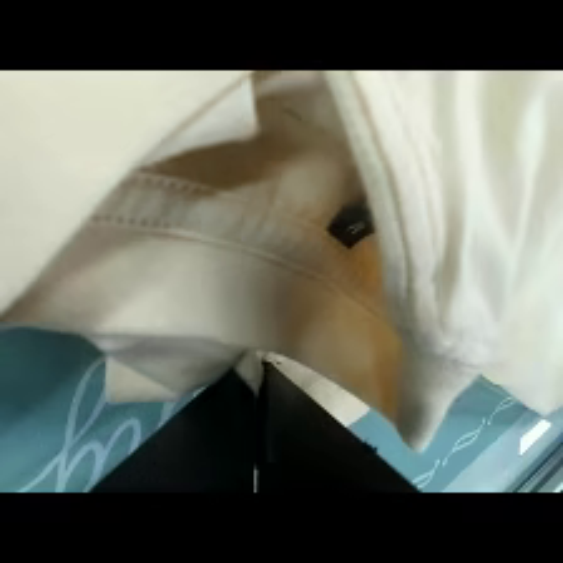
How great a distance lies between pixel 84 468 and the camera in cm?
15.0

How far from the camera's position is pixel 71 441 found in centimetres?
14.6

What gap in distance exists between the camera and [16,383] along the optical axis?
0.132 meters

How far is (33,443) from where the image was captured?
0.140 m

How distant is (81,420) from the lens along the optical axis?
0.476 ft

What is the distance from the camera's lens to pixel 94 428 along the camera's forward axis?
14.8cm

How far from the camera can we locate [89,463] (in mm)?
151
